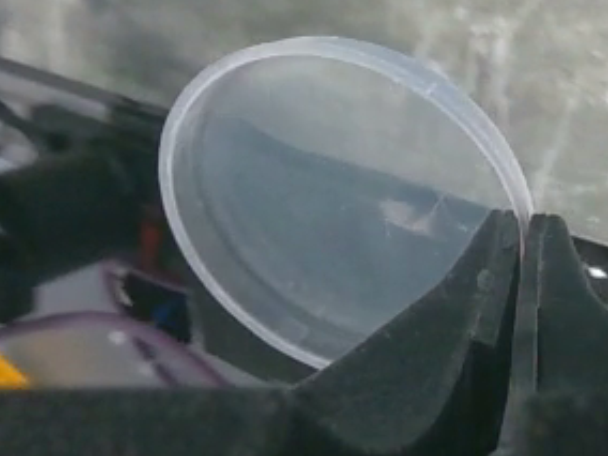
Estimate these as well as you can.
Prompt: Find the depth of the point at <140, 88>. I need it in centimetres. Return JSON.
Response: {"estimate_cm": 52.5}

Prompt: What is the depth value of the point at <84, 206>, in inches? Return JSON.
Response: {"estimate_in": 20.3}

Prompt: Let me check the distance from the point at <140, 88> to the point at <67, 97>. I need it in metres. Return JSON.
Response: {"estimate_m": 0.081}

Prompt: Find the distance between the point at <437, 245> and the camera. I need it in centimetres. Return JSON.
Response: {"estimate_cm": 17.7}

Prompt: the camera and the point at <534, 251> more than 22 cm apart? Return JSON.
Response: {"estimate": false}

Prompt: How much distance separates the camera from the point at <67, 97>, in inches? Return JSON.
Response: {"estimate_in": 23.2}

